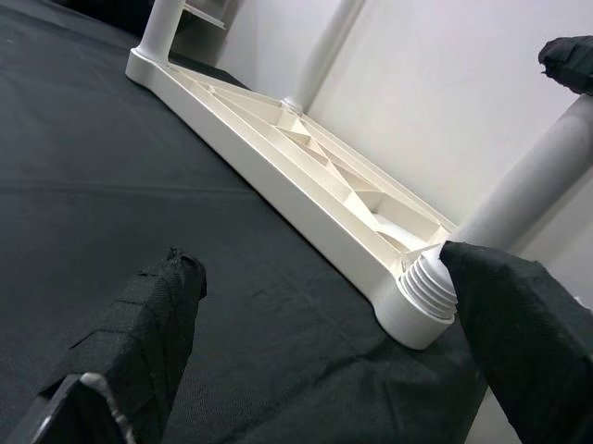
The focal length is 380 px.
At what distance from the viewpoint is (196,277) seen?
95mm

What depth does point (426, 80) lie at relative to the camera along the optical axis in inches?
27.63

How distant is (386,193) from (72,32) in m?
0.54

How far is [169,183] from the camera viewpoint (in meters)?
0.34

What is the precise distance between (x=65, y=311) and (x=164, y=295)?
14.2 centimetres

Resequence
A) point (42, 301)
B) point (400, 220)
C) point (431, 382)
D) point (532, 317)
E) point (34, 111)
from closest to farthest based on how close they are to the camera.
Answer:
point (532, 317) < point (42, 301) < point (431, 382) < point (34, 111) < point (400, 220)

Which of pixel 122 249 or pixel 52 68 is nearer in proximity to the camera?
pixel 122 249

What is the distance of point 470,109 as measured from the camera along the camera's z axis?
659 millimetres

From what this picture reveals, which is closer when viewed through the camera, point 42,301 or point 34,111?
point 42,301

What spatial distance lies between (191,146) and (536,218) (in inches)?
14.12

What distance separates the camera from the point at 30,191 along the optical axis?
9.43 inches

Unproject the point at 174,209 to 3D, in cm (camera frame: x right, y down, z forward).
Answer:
(-10.6, -0.8, 31.2)

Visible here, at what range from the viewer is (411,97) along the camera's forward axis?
0.72 meters

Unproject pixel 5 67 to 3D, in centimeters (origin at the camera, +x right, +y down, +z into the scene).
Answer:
(-29.3, -15.0, 36.9)

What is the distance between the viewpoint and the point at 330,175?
0.51 m

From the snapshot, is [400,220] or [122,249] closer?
[122,249]

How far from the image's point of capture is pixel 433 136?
2.281 feet

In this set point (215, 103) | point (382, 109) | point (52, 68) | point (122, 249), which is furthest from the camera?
point (382, 109)

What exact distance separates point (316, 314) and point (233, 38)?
885 mm

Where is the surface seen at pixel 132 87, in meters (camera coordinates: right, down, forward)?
(-0.233, -0.181, 0.514)

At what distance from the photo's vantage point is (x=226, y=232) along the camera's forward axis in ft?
1.06

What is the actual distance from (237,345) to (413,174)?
576 mm

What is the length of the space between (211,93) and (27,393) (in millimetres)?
491
